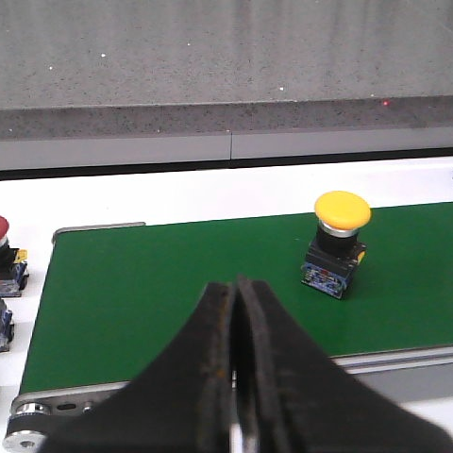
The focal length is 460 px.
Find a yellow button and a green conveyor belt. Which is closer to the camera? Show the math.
Yellow button: pixel (342, 209), depth ≈ 30.4 cm
Green conveyor belt: pixel (444, 274), depth ≈ 36.9 cm
Depths: 30.4 < 36.9
Closer to the camera: yellow button
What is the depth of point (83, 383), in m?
0.293
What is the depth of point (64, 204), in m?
0.539
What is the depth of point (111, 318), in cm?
33.2
